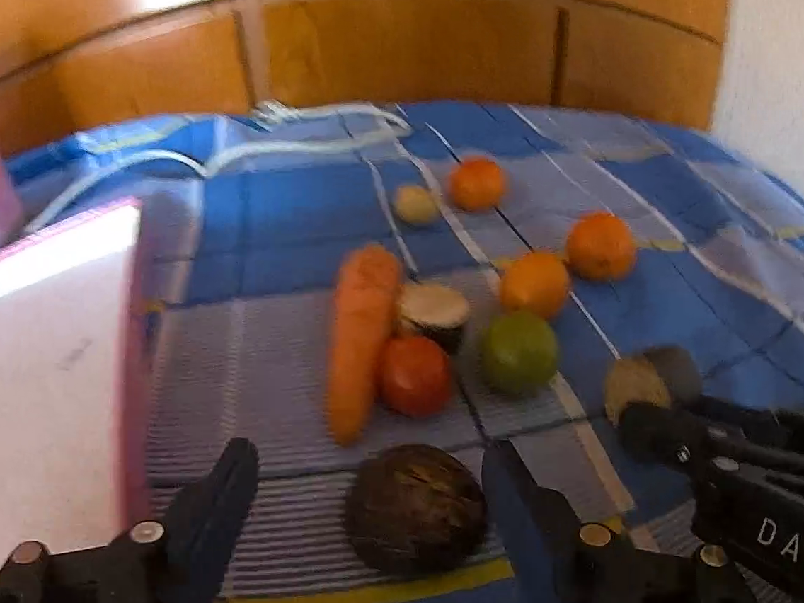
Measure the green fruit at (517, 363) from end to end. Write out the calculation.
Physical size ≈ 3.5 cm
Edge pixels: (517, 311), (517, 399)
Apparent size = 399 − 311 = 88 px
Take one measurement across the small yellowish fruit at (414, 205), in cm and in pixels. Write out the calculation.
Physical size ≈ 2.9 cm
Edge pixels: (393, 205), (439, 205)
Apparent size = 439 − 393 = 46 px
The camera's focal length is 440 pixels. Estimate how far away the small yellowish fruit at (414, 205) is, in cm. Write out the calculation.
Distance from the camera = focal length × physical size ÷ apparent size = 440 × 2.9 ÷ 46 = 27.7 cm
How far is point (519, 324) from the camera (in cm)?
16.1
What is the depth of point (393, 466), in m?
0.122
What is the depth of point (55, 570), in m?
0.061
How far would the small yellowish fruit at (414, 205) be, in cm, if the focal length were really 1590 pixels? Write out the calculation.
Distance from the camera = focal length × physical size ÷ apparent size = 1590 × 2.9 ÷ 46 = 100.2 cm
